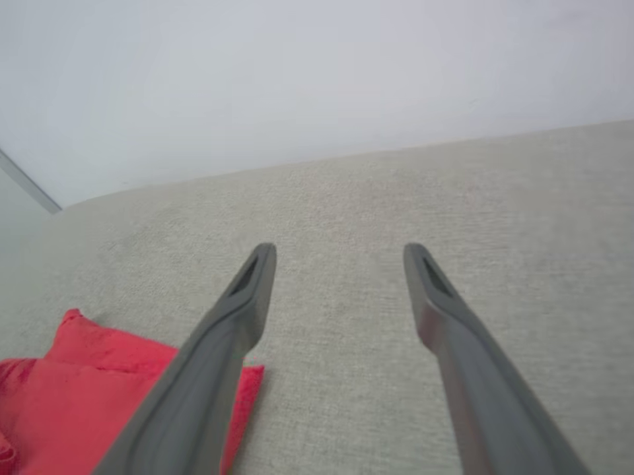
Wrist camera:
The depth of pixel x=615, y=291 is 17.2 centimeters.
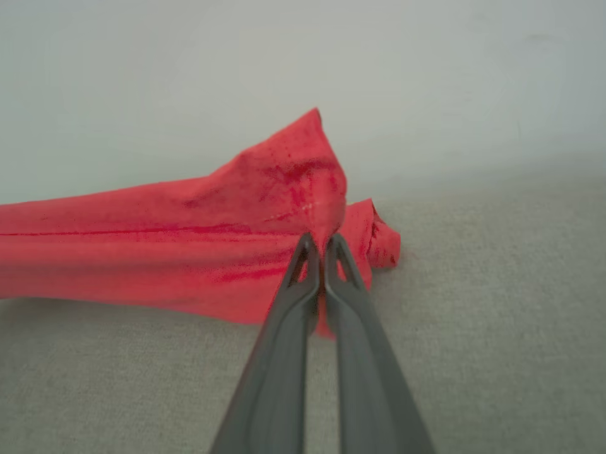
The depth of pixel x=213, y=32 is 31.5 centimeters.
